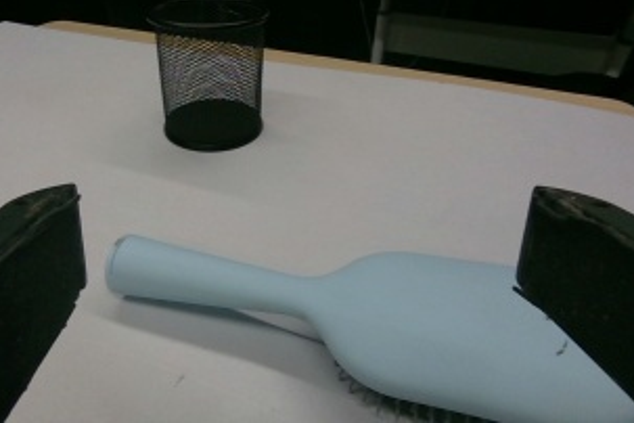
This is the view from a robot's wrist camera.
> Going left to right through the image, is the hairbrush the first of the cup and the hairbrush you would count?
[A] yes [B] no
[B]
> If a curtain were drawn across the photo starting from the left edge, would the hairbrush be hidden before the centre is?
[A] yes [B] no
[B]
> Scrolling through this picture from its lower end, which of the hairbrush or the cup do you come across first?
[A] the cup [B] the hairbrush
[B]
> Should a person facing the camera turn left to look at the cup?
[A] no [B] yes
[A]
> Would a student be correct in claiming the camera is closer to the hairbrush than to the cup?
[A] yes [B] no
[A]
> Would the hairbrush take up less of the picture if it were relocated to the cup's position?
[A] yes [B] no
[A]
